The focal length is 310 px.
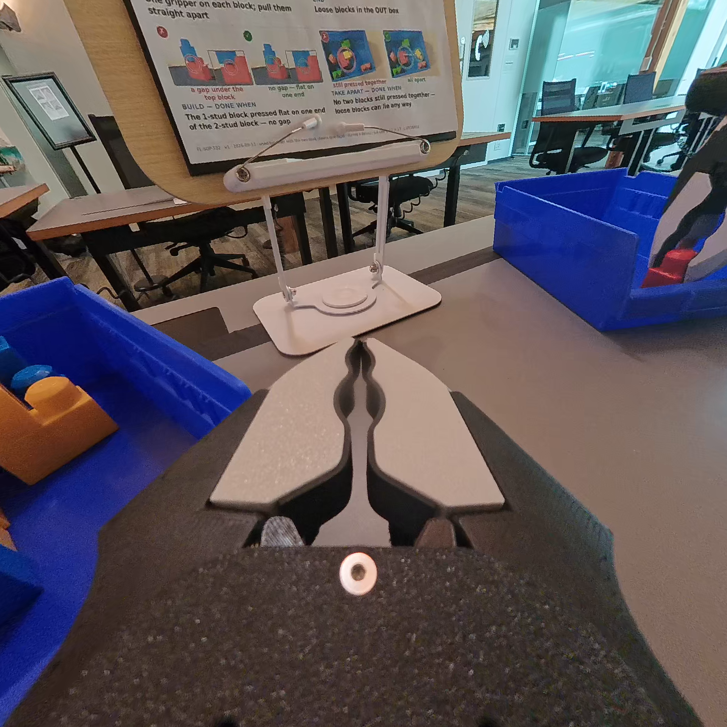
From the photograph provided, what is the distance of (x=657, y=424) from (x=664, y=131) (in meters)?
5.12

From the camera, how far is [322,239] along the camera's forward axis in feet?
9.62

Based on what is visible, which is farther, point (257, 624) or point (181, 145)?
point (181, 145)

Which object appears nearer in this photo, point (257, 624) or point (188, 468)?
point (257, 624)

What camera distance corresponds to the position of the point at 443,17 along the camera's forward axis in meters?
0.31

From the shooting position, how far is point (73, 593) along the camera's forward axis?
0.17 meters

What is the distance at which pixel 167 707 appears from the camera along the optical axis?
0.04m

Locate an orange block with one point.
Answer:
(51, 428)

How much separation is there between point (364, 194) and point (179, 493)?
2.64 metres

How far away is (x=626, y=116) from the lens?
2.23 metres

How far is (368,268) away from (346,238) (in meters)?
1.18

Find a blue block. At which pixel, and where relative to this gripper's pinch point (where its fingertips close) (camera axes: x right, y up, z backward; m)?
(29, 376), offset (-0.261, -0.019, -0.096)

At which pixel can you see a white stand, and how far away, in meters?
(346, 303), 0.395 meters

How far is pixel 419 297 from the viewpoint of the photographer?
0.41 m

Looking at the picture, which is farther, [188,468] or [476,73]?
[476,73]

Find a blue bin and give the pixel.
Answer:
(157, 354)

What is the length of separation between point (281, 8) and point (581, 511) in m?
0.40

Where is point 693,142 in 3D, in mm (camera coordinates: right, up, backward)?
(3686, 2466, -3411)

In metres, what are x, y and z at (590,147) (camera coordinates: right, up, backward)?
(2.096, 1.995, -2.817)

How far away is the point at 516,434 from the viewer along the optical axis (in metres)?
0.24

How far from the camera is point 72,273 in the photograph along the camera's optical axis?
275.0cm
